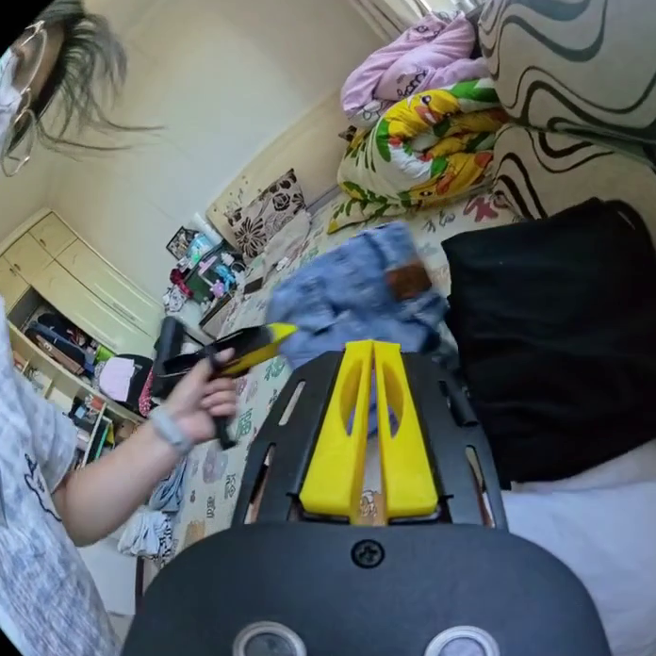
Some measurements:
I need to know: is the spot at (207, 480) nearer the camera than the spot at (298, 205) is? yes
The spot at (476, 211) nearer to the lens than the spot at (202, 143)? yes
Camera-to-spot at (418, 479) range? ~59 mm
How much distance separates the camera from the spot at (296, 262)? ~1215 mm
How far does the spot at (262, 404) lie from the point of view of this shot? ~664 mm
